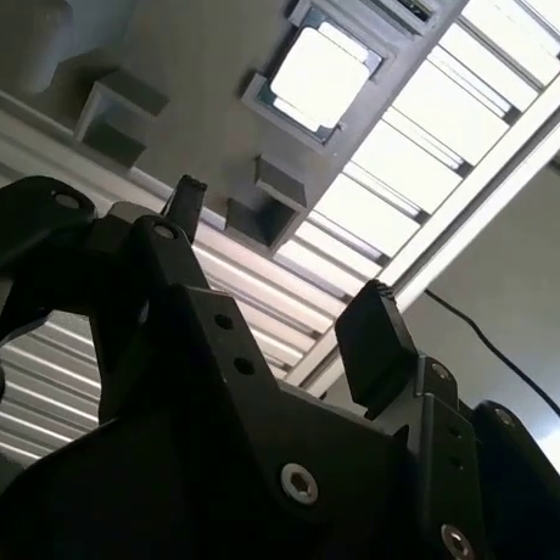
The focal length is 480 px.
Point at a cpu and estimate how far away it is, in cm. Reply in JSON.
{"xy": [319, 76], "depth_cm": 25.3}
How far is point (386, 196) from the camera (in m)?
0.312
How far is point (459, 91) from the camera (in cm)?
27.8
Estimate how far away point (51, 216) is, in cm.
9.5
